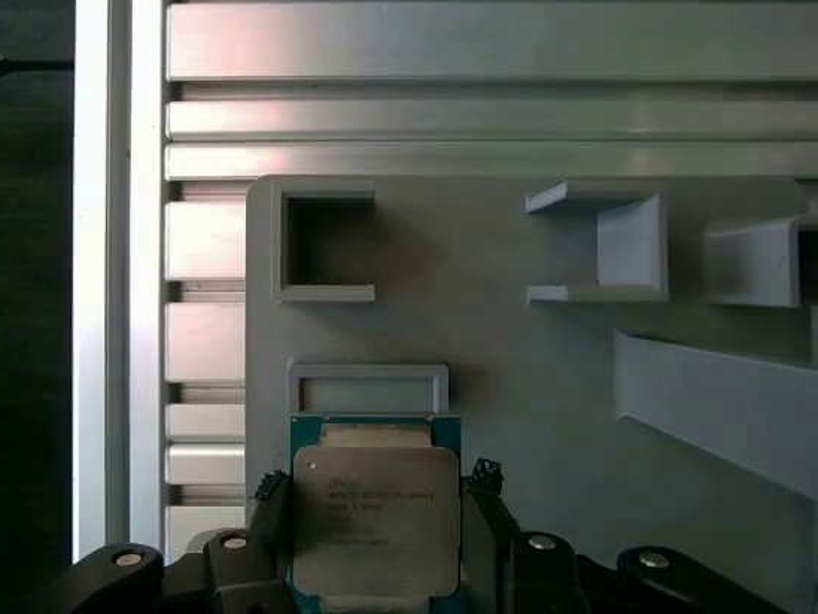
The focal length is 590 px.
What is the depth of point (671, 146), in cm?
23.3
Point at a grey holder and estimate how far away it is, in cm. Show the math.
Location: (628, 210)
Edge pixels: (596, 182), (596, 301)
Size in the image = 301 - 182 = 119 px
Real size ≈ 3.8 cm
Distance = focal length * real size / size in the image = 590 * 3.8 / 119 = 18.8 cm
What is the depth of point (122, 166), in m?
0.237
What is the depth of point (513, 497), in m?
0.224
